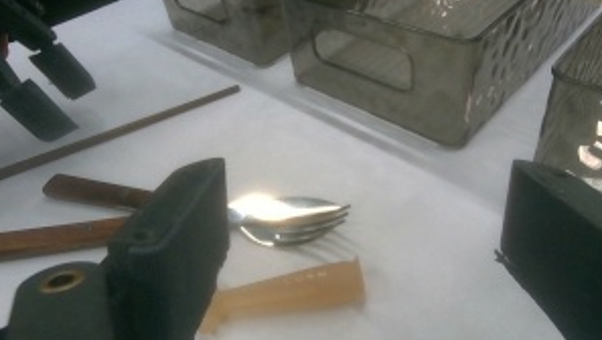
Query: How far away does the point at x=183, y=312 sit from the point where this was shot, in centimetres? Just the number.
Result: 7.5
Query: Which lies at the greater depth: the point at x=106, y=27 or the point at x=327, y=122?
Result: point at x=106, y=27
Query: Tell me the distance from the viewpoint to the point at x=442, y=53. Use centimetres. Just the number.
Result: 23.2
